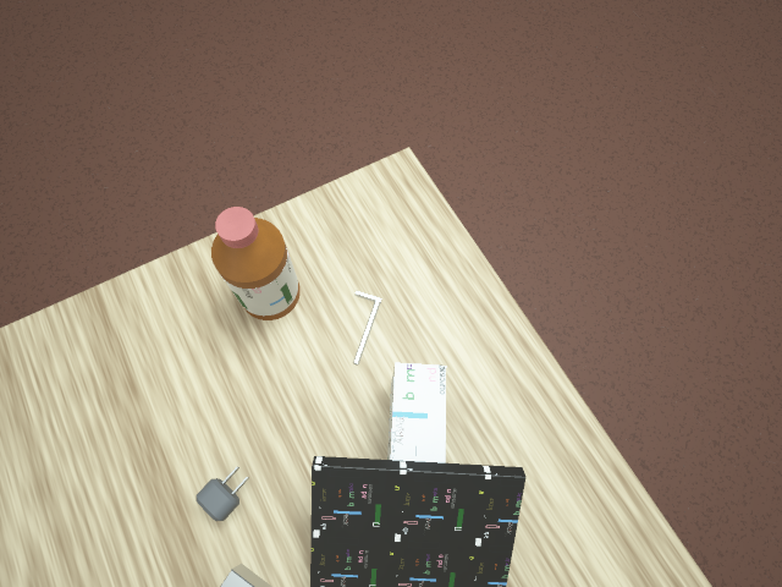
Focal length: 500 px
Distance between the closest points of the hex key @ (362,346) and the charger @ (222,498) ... 13.8 centimeters
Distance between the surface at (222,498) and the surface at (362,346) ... 18.1 centimeters
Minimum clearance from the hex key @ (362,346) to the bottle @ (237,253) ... 5.7 centimeters
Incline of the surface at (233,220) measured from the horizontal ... 0 deg
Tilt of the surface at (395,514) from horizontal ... 40 deg
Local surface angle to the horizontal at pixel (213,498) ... 1 deg
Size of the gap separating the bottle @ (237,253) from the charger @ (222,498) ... 14.1 centimeters
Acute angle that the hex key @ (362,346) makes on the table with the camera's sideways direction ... 72 deg
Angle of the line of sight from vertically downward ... 22 deg
